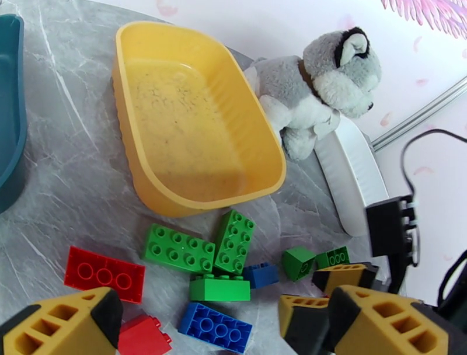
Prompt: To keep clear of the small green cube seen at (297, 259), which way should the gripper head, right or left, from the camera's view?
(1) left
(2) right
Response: 1

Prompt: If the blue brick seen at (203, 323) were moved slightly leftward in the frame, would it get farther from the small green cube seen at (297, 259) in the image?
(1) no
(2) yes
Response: 2

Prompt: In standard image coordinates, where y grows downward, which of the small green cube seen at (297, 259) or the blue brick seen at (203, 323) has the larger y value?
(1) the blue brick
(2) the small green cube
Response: 1

